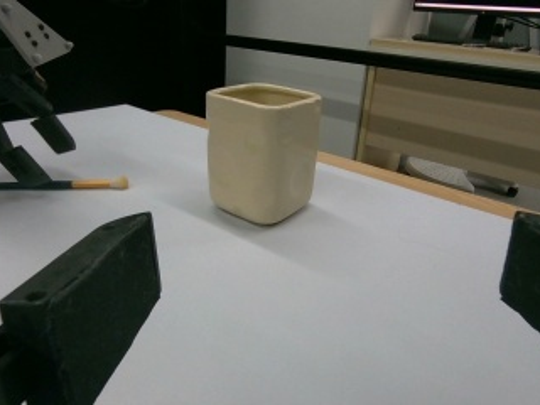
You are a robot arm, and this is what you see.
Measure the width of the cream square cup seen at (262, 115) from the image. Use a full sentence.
The width of the cream square cup seen at (262, 115) is 9.5 centimetres.
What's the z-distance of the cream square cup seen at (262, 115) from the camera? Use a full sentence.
The camera sees the cream square cup seen at (262, 115) at a depth of 27.5 centimetres.
